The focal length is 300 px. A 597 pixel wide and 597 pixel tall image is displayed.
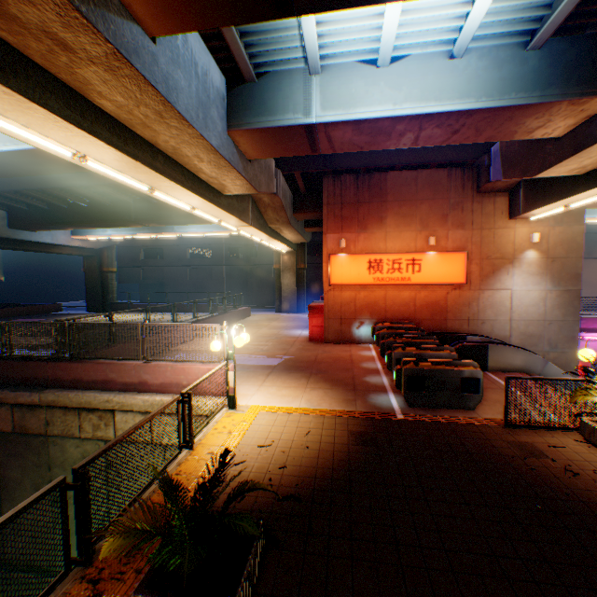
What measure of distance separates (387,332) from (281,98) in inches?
383

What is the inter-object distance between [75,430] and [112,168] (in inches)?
312

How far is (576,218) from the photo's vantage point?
14016 mm

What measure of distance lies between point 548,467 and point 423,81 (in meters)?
8.98

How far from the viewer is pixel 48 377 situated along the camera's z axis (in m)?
9.55

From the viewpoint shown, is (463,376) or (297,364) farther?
(297,364)

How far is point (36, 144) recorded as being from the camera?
19.6 feet

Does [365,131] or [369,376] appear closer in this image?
[365,131]

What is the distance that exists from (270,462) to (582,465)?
18.7ft

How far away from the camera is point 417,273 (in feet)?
49.4

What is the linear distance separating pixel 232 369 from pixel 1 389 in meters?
7.52

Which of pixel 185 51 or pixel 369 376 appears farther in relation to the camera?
pixel 369 376

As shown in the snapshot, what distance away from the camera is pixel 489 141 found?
928 centimetres

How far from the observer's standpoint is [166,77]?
5.57 metres

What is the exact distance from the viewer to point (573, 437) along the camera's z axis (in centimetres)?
637

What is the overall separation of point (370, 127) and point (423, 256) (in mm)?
8292

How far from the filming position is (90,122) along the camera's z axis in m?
5.59

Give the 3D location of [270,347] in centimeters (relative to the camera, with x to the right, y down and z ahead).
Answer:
(-140, 249, 1516)

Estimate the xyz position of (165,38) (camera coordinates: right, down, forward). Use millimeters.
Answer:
(-2465, -4817, 5535)

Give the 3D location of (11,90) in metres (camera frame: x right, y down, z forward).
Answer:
(-4.13, -2.99, 4.30)

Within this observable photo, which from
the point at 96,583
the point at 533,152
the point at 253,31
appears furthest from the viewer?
the point at 533,152

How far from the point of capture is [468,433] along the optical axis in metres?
6.61

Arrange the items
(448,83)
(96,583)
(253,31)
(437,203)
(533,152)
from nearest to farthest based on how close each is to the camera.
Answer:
(96,583)
(253,31)
(448,83)
(533,152)
(437,203)
